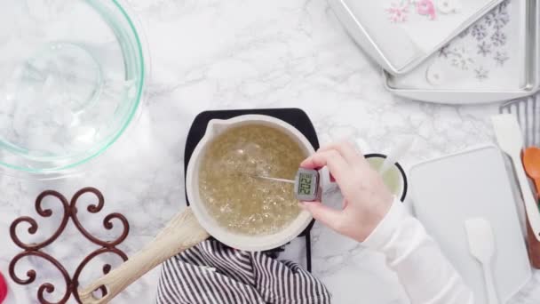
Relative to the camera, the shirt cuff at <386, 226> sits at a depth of 1124 mm.
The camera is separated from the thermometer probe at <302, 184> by 1128 mm.
